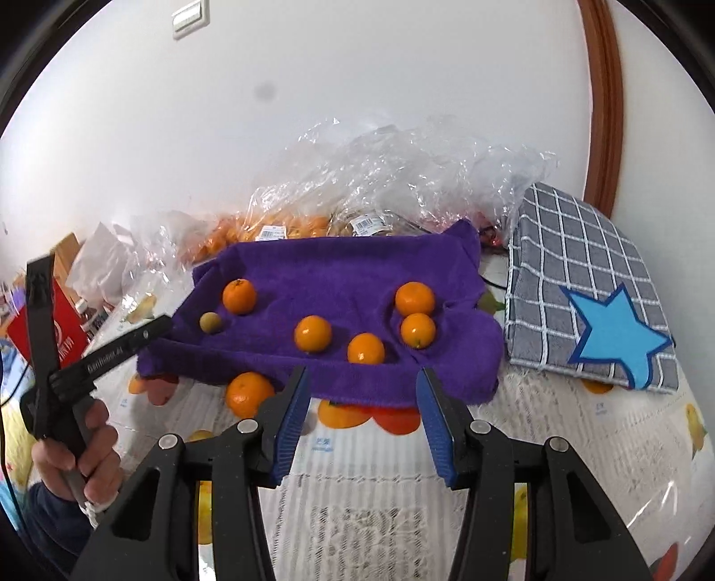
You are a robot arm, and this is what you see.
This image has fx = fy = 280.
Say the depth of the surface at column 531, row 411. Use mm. 184 millimetres
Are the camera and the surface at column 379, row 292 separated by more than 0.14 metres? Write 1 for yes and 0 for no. 1
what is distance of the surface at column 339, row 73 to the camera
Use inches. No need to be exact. 14 inches
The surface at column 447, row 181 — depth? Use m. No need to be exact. 0.34 metres
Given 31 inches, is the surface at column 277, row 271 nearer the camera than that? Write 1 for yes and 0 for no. 1
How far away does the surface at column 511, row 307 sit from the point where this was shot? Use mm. 255 millimetres
